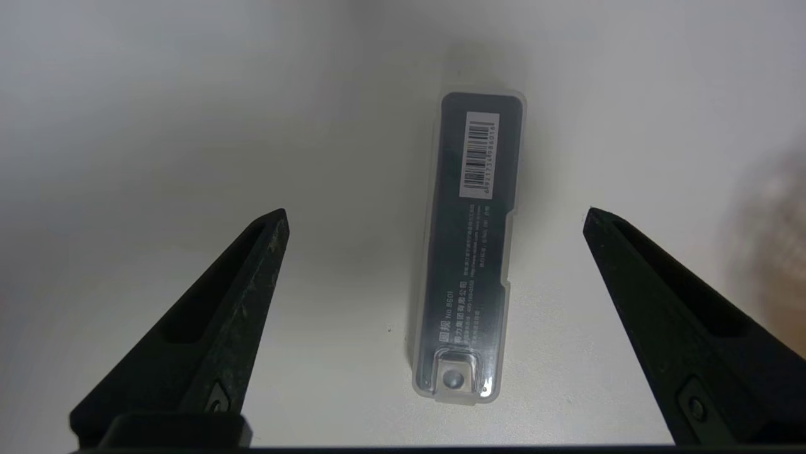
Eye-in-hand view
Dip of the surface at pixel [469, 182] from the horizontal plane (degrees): 2 degrees
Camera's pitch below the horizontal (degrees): 86 degrees
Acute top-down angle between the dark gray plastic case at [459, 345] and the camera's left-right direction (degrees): 85 degrees
